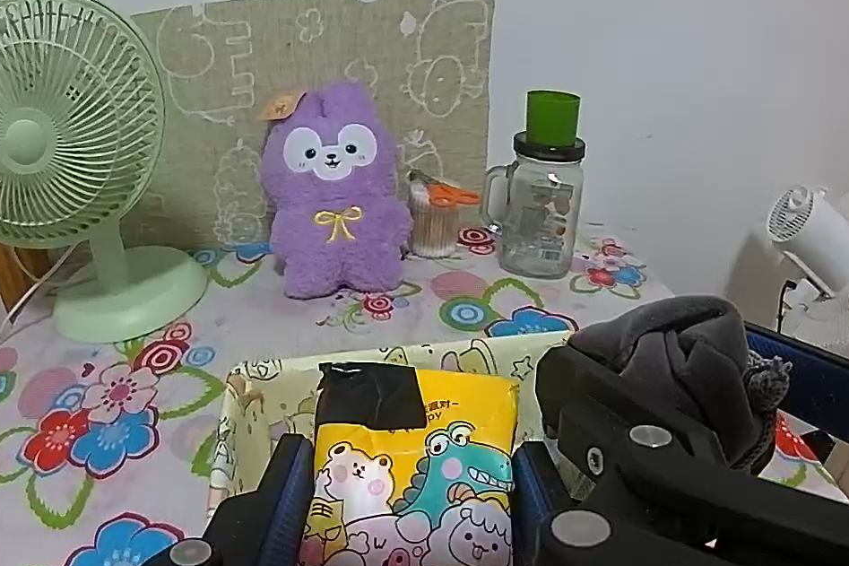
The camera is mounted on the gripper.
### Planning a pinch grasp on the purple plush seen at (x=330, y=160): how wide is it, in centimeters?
I'd say 12.3 cm.

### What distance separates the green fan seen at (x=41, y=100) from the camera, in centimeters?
Approximately 31.2 cm.

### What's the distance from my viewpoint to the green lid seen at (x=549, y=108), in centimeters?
Around 48.0 cm.

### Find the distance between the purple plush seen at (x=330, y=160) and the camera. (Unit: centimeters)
The purple plush seen at (x=330, y=160) sits about 51.0 cm away.

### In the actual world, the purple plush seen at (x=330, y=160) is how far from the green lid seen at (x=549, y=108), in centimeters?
My estimate is 21.3 cm.

